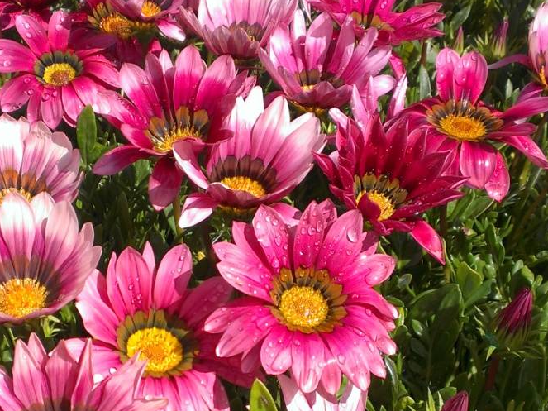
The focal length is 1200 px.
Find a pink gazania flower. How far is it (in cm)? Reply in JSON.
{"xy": [306, 298], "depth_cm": 46.5}
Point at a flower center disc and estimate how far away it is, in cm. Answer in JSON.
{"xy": [19, 298], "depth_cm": 46.2}
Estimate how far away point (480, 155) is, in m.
0.54
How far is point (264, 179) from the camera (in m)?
0.51
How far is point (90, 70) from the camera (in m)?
0.59
